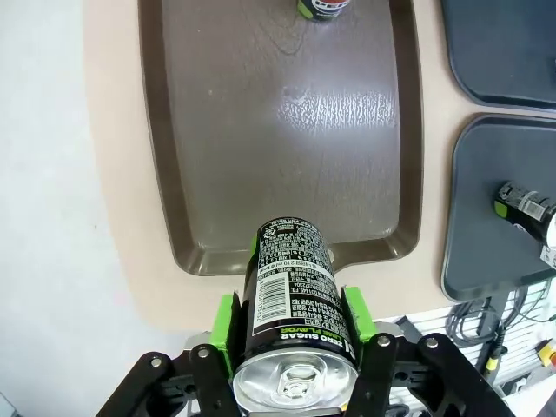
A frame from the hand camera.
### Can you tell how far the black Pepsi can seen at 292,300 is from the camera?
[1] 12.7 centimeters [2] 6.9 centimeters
1

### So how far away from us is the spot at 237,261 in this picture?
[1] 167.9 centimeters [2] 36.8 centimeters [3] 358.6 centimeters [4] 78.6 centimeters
2

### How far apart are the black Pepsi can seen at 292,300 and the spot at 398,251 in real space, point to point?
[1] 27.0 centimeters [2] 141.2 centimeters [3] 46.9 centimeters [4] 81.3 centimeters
1

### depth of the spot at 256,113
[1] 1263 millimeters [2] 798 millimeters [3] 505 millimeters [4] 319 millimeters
4

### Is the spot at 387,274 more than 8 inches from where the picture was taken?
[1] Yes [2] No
1

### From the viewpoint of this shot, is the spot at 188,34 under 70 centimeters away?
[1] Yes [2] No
1

